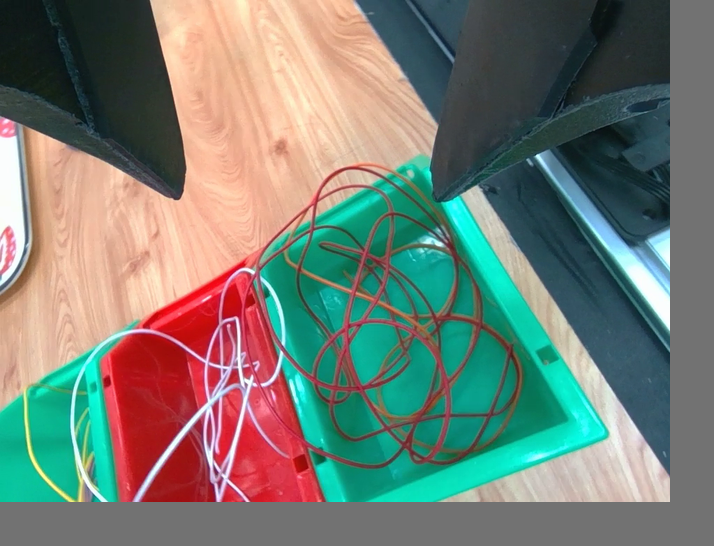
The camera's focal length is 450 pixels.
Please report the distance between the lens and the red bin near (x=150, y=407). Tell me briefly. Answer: It's roughly 292 mm from the lens.
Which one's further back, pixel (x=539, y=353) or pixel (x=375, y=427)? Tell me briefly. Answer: Pixel (x=375, y=427) is the more distant one.
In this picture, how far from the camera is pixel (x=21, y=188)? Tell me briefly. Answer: I'd say 499 mm.
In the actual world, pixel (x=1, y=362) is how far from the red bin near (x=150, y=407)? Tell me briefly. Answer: About 262 mm apart.
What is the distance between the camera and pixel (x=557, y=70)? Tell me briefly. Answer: Approximately 76 mm.
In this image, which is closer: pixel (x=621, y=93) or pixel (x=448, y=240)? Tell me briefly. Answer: Pixel (x=621, y=93) is closer.
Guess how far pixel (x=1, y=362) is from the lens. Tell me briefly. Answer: Pixel (x=1, y=362) sits about 438 mm away.
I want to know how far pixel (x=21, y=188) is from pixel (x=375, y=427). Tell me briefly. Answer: I get 481 mm.
